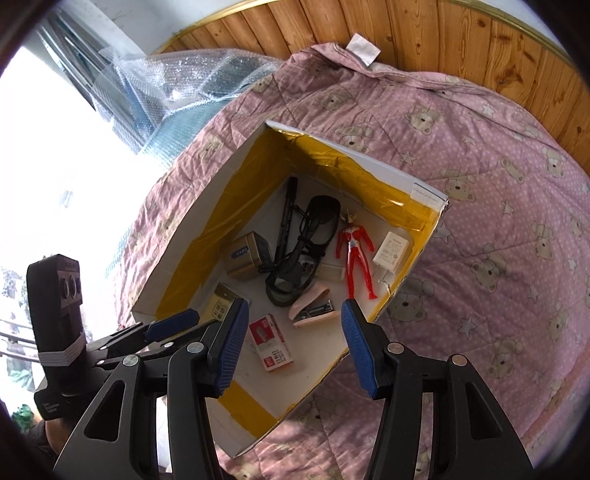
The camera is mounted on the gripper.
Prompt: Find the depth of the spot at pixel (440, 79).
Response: Around 25.9 centimetres.

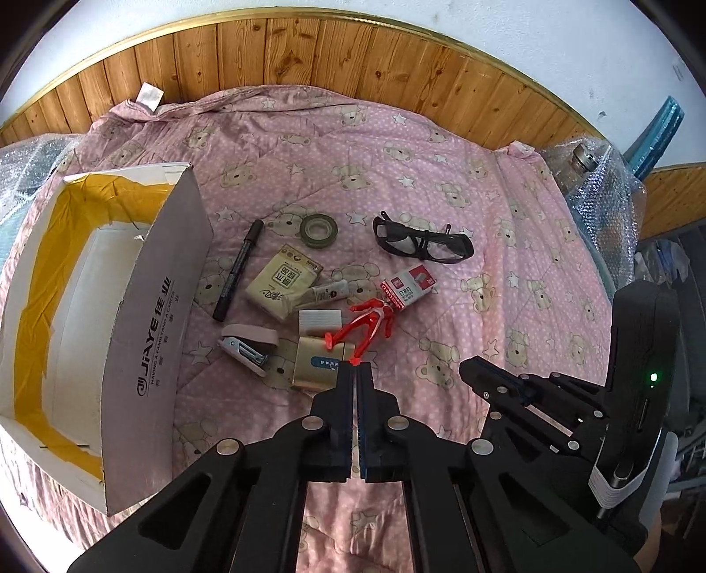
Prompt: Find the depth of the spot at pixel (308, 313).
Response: Around 26.8 centimetres.

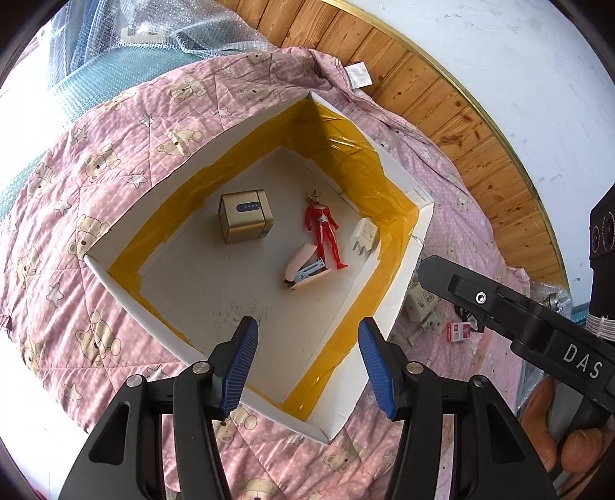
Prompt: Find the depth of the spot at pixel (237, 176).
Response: Around 29.0 centimetres.

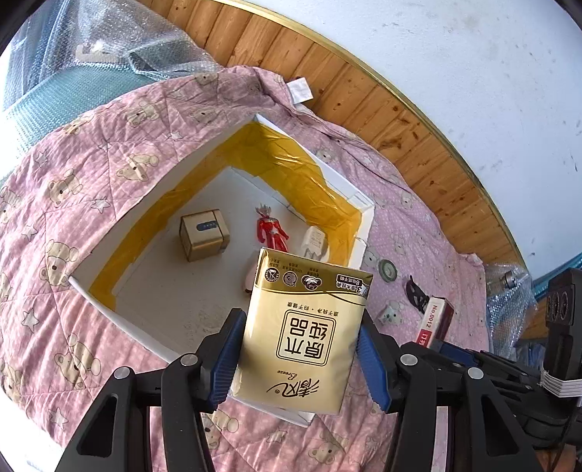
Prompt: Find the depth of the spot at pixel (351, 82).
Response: Around 48.6 centimetres.

